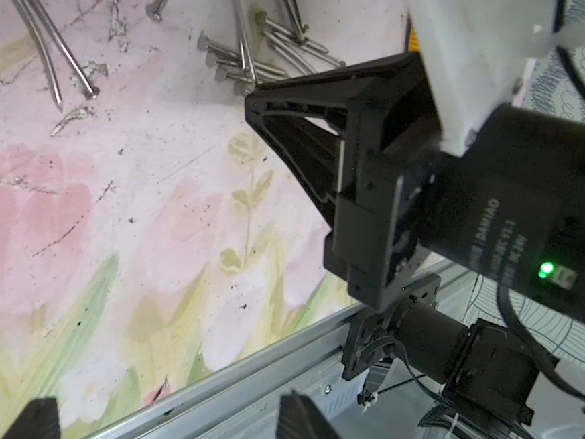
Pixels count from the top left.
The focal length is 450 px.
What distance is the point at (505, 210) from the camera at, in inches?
~6.7in
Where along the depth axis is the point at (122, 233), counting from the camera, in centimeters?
~21.4cm
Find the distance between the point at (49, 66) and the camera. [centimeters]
~15.2cm
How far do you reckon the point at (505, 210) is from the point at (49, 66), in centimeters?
~16.6cm
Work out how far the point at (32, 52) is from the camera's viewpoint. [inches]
~5.7in
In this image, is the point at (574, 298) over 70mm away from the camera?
yes
